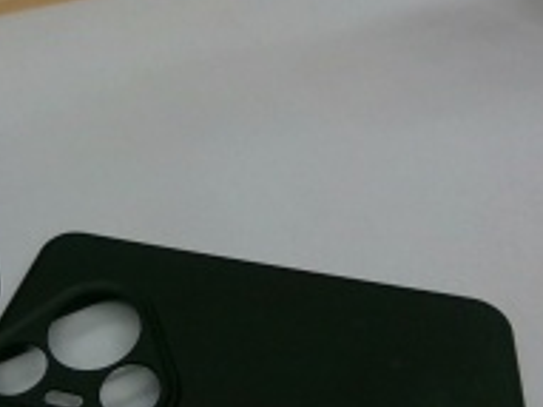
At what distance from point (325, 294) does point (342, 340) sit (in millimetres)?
18

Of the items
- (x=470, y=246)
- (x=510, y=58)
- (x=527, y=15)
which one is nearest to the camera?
(x=470, y=246)

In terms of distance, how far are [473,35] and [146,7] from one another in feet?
0.664

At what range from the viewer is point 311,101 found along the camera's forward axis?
315 mm

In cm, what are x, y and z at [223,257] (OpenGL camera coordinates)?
(-1.8, -1.9, -22.2)

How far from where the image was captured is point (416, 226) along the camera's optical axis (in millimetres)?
255

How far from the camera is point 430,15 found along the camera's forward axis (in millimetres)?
393

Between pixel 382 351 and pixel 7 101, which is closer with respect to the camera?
pixel 382 351

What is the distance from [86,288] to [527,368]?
147 mm

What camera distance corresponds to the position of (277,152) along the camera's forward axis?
283 mm

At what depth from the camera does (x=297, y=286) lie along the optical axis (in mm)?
215

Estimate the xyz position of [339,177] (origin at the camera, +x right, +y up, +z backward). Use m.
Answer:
(0.030, 0.012, -0.274)

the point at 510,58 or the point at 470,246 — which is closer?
the point at 470,246

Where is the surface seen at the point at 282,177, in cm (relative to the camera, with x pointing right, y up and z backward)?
(0.5, 1.2, -27.2)

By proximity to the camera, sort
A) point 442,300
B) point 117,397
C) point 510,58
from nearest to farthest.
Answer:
point 117,397 → point 442,300 → point 510,58

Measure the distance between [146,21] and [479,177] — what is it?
0.214 meters

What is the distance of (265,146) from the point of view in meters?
0.286

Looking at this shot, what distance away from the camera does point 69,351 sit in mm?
194

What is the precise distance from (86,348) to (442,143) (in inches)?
7.34

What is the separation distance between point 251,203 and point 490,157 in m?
0.116

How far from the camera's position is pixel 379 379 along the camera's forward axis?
0.627ft

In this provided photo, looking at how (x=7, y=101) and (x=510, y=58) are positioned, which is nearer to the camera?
(x=7, y=101)

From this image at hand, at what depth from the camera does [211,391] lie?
18.4 centimetres
